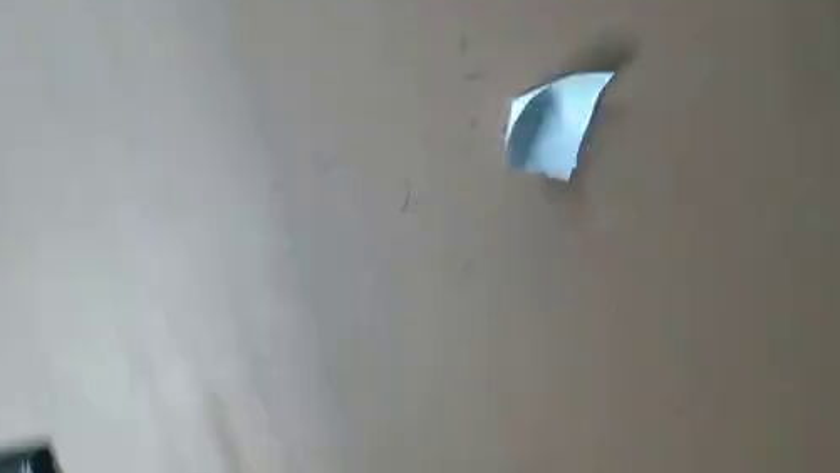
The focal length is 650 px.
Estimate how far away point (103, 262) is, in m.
0.436
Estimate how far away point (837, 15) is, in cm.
35.3
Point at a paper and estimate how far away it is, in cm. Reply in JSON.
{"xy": [550, 116], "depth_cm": 38.0}
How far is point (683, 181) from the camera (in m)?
0.384
